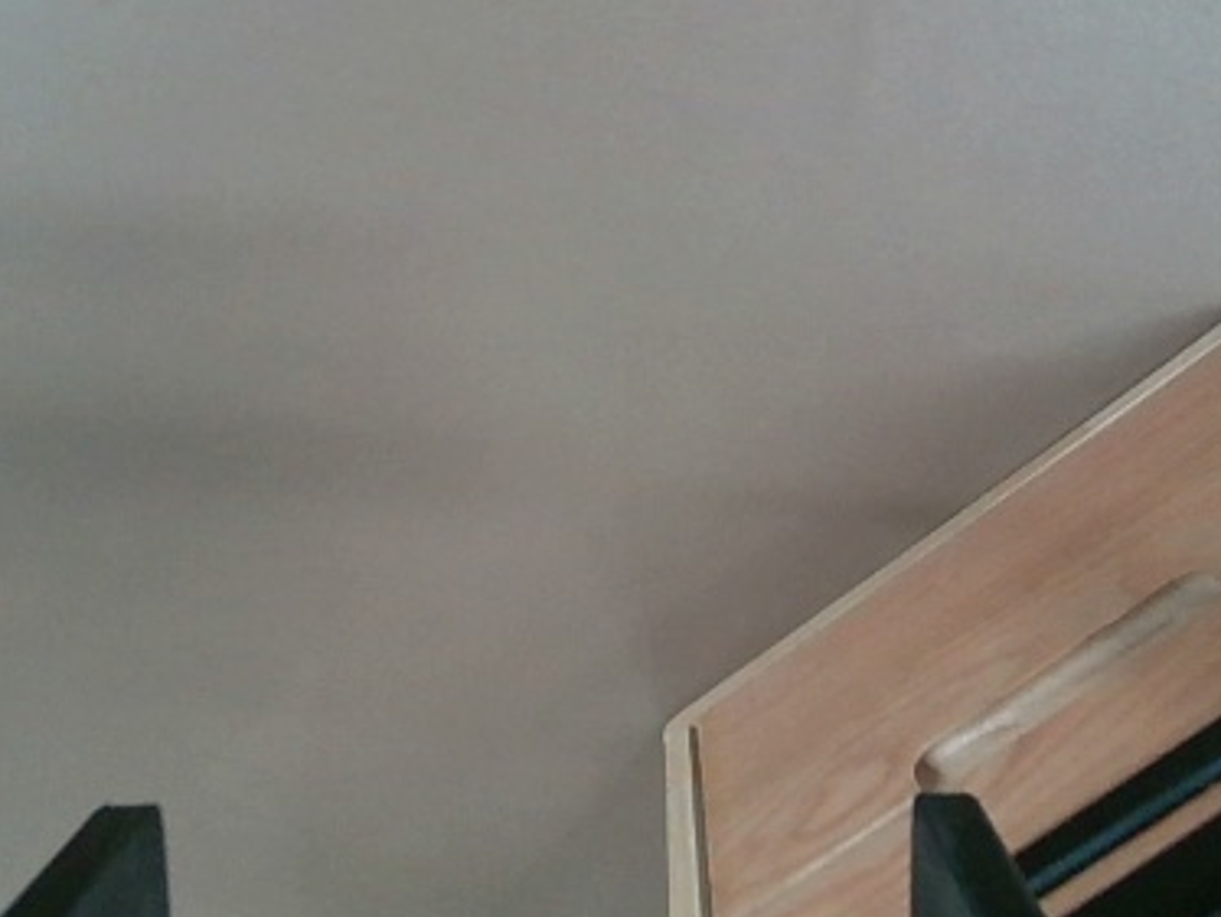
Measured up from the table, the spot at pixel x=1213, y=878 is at 26.1 centimeters.
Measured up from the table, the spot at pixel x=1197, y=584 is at 14.9 centimeters.
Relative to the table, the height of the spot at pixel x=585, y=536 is 0.0 centimeters.
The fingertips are 39.4 centimeters off the table.
